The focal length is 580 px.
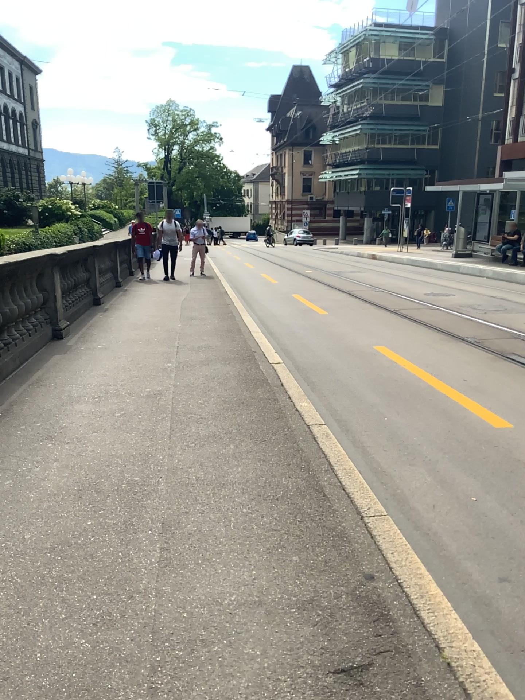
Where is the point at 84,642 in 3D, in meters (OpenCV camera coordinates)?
(-0.62, 1.05, 2.02)

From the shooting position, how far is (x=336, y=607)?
2.23m

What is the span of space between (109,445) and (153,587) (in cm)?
164

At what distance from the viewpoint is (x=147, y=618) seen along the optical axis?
2.15 m

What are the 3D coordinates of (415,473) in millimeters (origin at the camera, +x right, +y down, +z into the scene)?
(990, 839, 3719)

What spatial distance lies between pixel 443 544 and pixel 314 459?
1.02m

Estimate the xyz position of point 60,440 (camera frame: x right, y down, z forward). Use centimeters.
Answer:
(-137, 67, 395)

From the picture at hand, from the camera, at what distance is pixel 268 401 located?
487 cm

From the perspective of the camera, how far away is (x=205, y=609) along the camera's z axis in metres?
2.21

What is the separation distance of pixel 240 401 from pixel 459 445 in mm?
1747

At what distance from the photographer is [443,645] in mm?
2041

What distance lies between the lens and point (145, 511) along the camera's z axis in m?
2.95

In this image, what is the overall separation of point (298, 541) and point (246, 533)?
0.83 ft

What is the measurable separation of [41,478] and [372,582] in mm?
1965

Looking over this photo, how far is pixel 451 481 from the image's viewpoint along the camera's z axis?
11.8ft

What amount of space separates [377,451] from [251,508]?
138 cm

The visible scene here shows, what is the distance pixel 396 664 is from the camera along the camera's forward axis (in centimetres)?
194

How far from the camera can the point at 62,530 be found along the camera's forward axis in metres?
2.76
